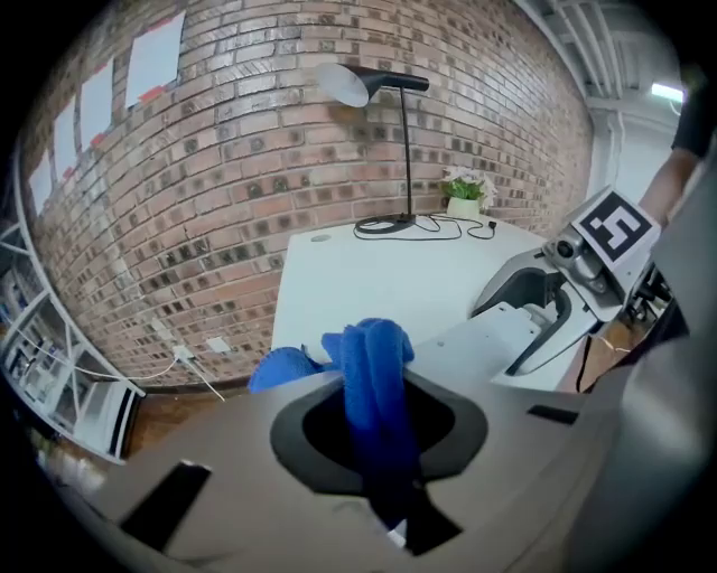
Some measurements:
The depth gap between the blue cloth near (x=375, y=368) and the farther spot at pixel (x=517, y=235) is 37 centimeters.
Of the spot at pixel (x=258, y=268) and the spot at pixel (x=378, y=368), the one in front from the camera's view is the spot at pixel (x=378, y=368).
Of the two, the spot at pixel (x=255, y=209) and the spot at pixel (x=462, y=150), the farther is the spot at pixel (x=462, y=150).
